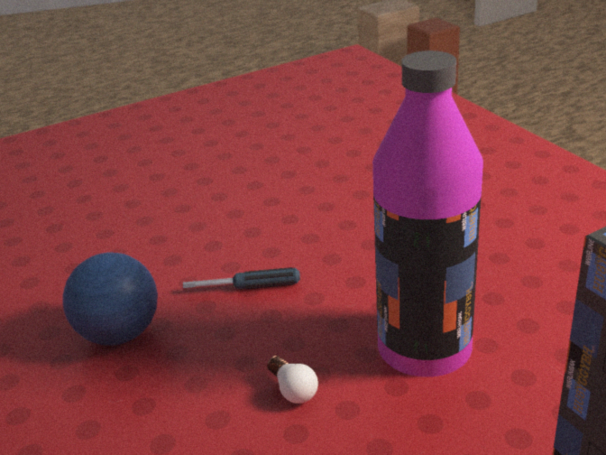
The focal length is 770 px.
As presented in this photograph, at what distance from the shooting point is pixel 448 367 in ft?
1.669

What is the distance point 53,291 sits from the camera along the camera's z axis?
24.56 inches

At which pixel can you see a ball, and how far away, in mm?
[110, 299], 521 mm

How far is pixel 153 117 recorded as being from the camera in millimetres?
900

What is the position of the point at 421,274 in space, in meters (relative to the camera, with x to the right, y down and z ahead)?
(0.072, 0.029, 0.465)

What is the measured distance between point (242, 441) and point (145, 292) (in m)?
0.129

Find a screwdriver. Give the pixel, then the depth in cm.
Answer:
(252, 279), 59.8 cm

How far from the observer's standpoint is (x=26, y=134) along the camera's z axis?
888 mm

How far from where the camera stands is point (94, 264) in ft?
1.749

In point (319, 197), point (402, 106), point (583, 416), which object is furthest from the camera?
point (319, 197)

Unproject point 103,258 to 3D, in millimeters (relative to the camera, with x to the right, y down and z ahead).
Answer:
(-140, 22, 538)

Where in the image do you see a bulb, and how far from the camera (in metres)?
(294,379), 0.485 metres

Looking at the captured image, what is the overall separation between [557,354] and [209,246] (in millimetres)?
300

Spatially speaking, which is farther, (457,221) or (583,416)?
(457,221)

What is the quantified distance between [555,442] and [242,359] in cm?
23.7

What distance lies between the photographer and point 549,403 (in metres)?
0.482

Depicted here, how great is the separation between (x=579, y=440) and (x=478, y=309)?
0.711 ft

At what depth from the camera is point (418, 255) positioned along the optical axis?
1.503ft

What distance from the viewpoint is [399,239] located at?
45.8cm

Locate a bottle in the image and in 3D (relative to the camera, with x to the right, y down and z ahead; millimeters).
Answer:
[426,224], at (72, -2, 445)
